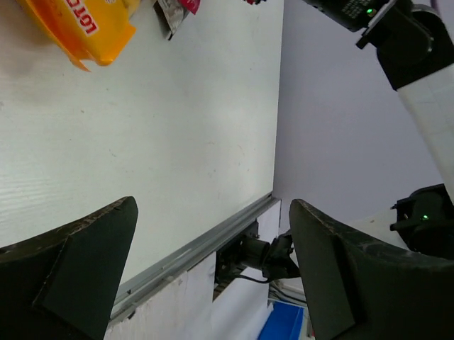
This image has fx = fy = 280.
Checking alignment with the yellow snack packet: does the arm go left or right? Answer: left
The yellow snack packet: still ahead of the fingertips after they advance 9.1 inches in the direction they face? Answer: No.
